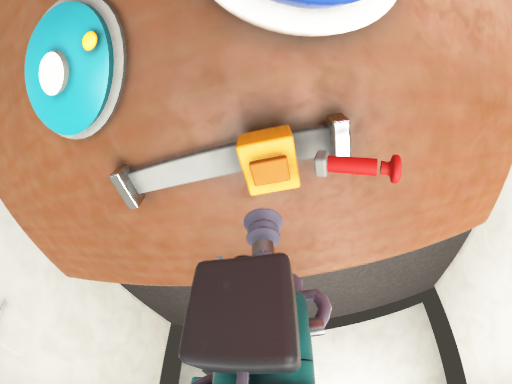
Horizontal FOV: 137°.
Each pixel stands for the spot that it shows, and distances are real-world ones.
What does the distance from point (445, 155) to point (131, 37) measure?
1.460ft

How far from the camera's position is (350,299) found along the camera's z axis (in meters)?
2.552

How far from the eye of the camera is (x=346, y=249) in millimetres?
358

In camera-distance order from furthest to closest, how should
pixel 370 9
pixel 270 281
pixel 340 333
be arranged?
pixel 340 333
pixel 370 9
pixel 270 281

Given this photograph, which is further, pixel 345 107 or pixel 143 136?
pixel 143 136

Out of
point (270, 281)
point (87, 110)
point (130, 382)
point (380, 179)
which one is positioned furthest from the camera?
point (130, 382)

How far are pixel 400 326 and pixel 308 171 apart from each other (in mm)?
4679

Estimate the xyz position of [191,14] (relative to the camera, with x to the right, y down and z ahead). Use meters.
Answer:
(-0.063, -0.175, 0.153)

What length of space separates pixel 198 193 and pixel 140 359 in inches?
145.91

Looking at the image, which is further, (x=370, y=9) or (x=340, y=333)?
(x=340, y=333)

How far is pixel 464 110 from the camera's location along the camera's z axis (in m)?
0.188

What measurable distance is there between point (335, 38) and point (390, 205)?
25.5 cm

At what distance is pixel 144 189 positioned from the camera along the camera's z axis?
10.57 inches

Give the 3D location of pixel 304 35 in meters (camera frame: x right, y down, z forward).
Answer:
(0.045, -0.145, 0.158)

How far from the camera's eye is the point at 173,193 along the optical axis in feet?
0.941

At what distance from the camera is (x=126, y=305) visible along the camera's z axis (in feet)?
8.132

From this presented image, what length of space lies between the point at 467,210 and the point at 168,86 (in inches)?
23.06

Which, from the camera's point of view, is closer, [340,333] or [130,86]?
[130,86]

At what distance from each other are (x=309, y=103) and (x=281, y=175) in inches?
3.37

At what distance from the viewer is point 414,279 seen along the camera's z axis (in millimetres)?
2359

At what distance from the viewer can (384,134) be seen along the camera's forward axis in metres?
0.226

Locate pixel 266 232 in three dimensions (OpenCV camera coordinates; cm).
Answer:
(0.6, 2.3, 11.8)

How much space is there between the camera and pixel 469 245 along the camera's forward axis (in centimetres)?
179.5
